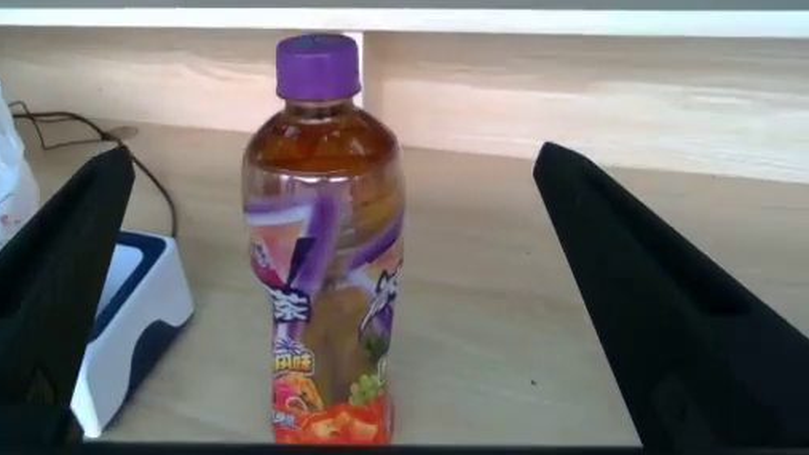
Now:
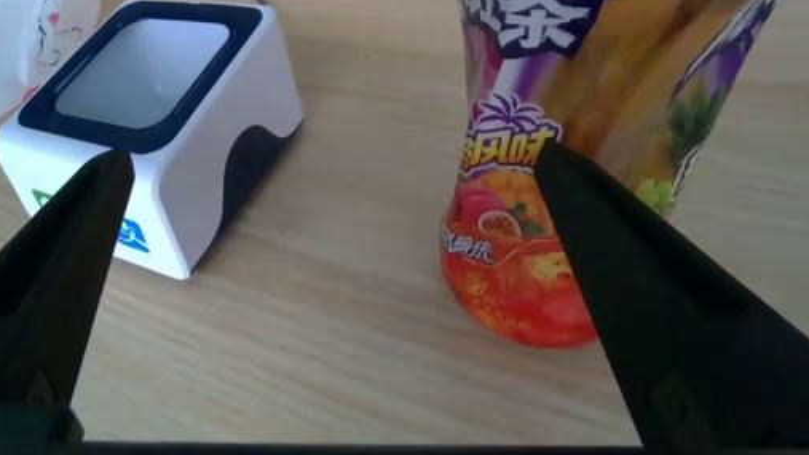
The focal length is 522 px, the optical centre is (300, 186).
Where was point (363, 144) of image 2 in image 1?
[235, 330]
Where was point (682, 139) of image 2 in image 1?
[373, 353]
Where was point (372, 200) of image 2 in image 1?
[237, 374]
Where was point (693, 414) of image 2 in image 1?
on the gripper
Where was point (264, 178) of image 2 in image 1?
[162, 356]
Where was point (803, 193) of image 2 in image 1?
[492, 367]
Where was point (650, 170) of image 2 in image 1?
[362, 369]
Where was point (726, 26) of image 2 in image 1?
[369, 305]
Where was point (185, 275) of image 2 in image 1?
[98, 434]
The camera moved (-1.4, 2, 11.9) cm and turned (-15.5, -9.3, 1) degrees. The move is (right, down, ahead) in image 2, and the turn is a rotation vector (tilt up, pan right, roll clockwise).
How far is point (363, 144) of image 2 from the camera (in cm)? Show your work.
Same point in image 1: (235, 330)
Lens distortion: small
Corrected for the turn = (235, 330) rotated by (15.5, 9.3, -1) degrees = (323, 185)
Disparity in y = 185 − 144 = 41 px
Pixels from centre = 185 − 186 = -1 px
Depth = (focal length × move down − pixels from centre × move ahead) ÷ disparity = (522 × 2 − (-1) × 11.9) ÷ 41 = (1044 − (-11.9)) ÷ 41 = 1055.9 ÷ 41 = 25.8 cm
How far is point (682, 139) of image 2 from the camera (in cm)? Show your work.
Same point in image 1: (373, 353)
Lens distortion: small
Corrected for the turn = (373, 353) rotated by (15.5, 9.3, -1) degrees = (459, 207)
Disparity in x = 459 − 682 = -223 px
Pixels from centre = 459 − 300 = 159 px
Depth = (focal length × move right − pixels from centre × move ahead) ÷ disparity = (522 × (-1.4) − 159 × 11.9) ÷ (-223) = (-730.8 − 1892.1) ÷ (-223) = -2622.9 ÷ (-223) = 11.8 cm
